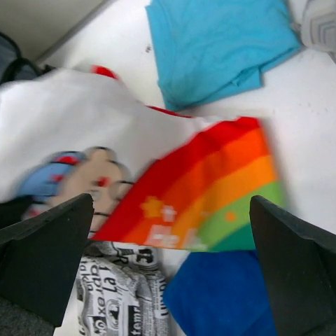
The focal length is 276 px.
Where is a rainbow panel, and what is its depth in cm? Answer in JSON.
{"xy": [209, 190], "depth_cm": 36.9}
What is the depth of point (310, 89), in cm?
36.6
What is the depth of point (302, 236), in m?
0.087
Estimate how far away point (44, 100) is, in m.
0.262
